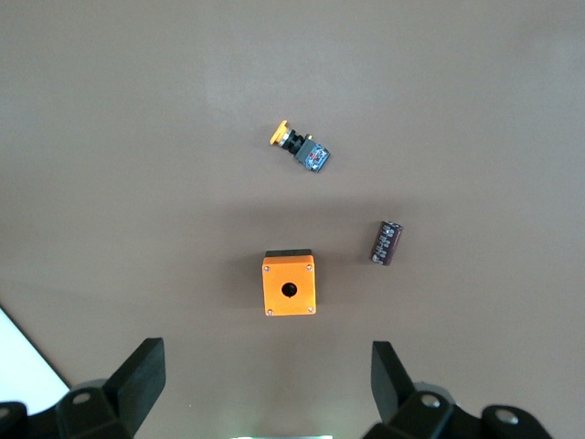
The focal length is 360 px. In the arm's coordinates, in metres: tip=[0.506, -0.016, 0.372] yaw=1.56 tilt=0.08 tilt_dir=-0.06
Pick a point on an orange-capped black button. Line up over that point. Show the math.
Orange-capped black button: pixel (300, 146)
Spot straight below the gripper: (286, 211)
Gap right in the picture: about 0.021 m
Gap up in the picture: about 0.094 m
Picture right, in the arm's axes = (cos(yaw), sin(yaw)) = (cos(1.56), sin(1.56)) = (0.011, 1.000)
Picture up, in the arm's axes = (-sin(yaw), cos(yaw)) = (-1.000, 0.011)
Move = gap right * picture right + gap up * picture up = 0.021 * (0.011, 1.000) + 0.094 * (-1.000, 0.011) = (-0.094, 0.022) m
Target = tip + move = (0.506, -0.016) + (-0.094, 0.022) = (0.412, 0.006) m
Distance to move = sqrt((-0.094)^2 + 0.022^2) = 0.097 m
Lined up before moving (within 0.02 m)? 0.097 >= 0.02, so no
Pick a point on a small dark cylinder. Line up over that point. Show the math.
Small dark cylinder: pixel (386, 242)
Spot straight below the gripper: (286, 211)
Gap right in the picture: about 0.146 m
Gap up in the picture: about -0.043 m
Picture right, in the arm's axes = (cos(yaw), sin(yaw)) = (cos(1.56), sin(1.56)) = (0.011, 1.000)
Picture up, in the arm's axes = (-sin(yaw), cos(yaw)) = (-1.000, 0.011)
Move = gap right * picture right + gap up * picture up = 0.146 * (0.011, 1.000) + (-0.043) * (-1.000, 0.011) = (0.045, 0.146) m
Target = tip + move = (0.506, -0.016) + (0.045, 0.146) = (0.551, 0.130) m
Distance to move = sqrt(0.045^2 + 0.146^2) = 0.153 m
Lined up before moving (within 0.02 m)? 0.153 >= 0.02, so no
